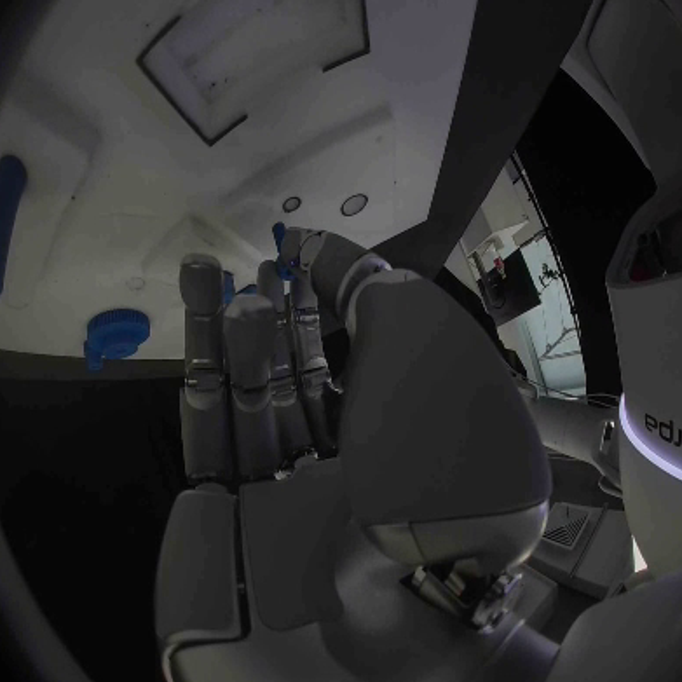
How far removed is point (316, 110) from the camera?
3.47 inches

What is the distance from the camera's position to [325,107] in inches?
3.46

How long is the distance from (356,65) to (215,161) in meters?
0.07

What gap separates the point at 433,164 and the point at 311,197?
104 millimetres

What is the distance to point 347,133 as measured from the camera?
0.10m

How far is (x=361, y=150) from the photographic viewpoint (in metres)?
0.12

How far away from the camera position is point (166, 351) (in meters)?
0.26

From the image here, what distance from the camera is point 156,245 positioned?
0.378 ft

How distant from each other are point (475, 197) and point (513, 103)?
0.14 meters

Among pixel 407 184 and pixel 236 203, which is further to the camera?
pixel 407 184

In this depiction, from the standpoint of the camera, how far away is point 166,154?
75 mm

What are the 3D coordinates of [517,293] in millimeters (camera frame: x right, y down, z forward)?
(1275, -254, 1391)

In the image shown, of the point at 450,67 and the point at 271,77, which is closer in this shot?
the point at 271,77

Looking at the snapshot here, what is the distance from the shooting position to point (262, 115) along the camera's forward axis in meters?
0.08

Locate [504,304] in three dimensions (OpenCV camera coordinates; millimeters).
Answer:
(1224, -202, 1483)

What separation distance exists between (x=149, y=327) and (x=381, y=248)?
263 mm

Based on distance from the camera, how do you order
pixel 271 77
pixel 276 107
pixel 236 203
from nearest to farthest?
pixel 271 77, pixel 276 107, pixel 236 203

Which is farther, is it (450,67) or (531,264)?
(531,264)

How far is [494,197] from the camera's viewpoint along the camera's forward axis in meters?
1.26

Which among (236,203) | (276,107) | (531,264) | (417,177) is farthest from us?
(531,264)

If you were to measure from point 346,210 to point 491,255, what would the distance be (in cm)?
178.6

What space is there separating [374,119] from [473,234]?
1.61 m

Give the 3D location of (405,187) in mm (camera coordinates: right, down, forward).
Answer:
(53, -103, 175)
